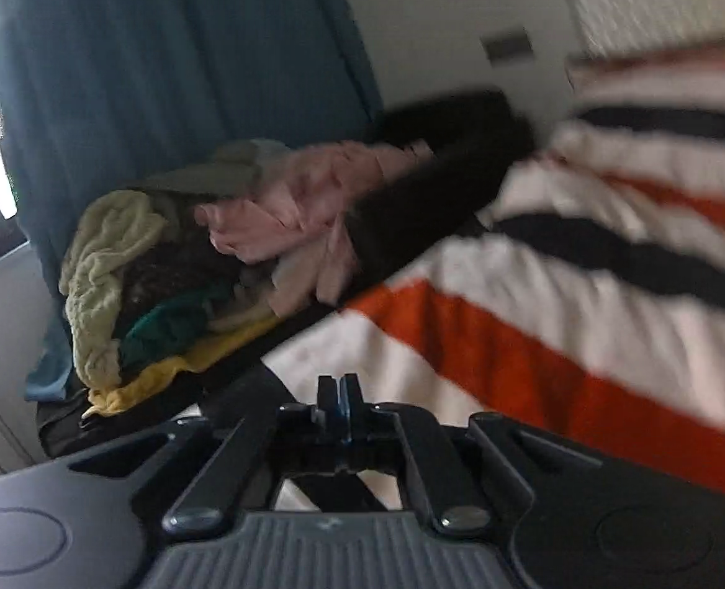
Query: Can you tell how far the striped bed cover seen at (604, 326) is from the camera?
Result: 14.7 inches.
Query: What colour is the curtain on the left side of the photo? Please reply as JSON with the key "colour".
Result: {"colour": "blue"}
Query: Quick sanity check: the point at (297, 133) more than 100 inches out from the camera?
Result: No.
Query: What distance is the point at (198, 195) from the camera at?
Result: 48.4 inches.
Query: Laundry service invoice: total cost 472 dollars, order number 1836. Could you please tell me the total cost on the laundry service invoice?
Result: 472 dollars
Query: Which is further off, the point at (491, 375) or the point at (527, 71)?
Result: The point at (527, 71).
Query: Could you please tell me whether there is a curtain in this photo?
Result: Yes, there is.
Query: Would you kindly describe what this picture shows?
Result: A dark gripper points towards a bed with a striped cover, beside a pile of assorted clothes or fabrics in a black container in front of a hanging curtain.
